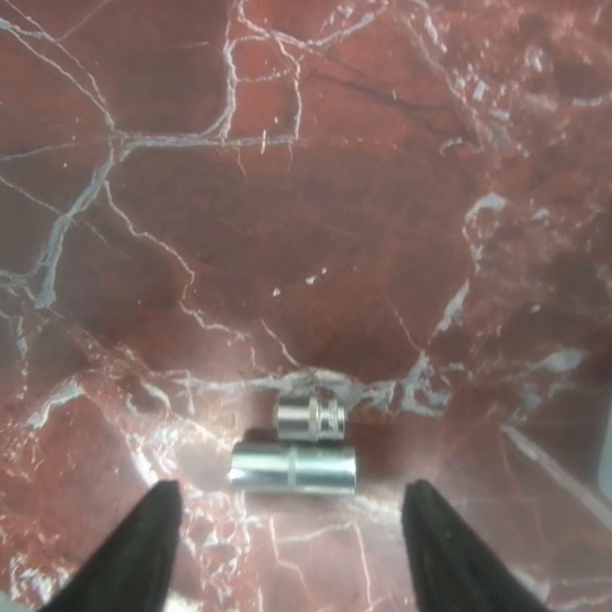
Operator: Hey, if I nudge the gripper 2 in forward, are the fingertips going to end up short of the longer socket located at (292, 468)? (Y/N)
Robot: N
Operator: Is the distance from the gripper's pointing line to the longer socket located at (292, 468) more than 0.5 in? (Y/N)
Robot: Y
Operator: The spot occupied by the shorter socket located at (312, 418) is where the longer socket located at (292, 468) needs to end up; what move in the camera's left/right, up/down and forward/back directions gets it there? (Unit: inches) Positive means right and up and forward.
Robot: (+0.3, +0.7, +0.1)
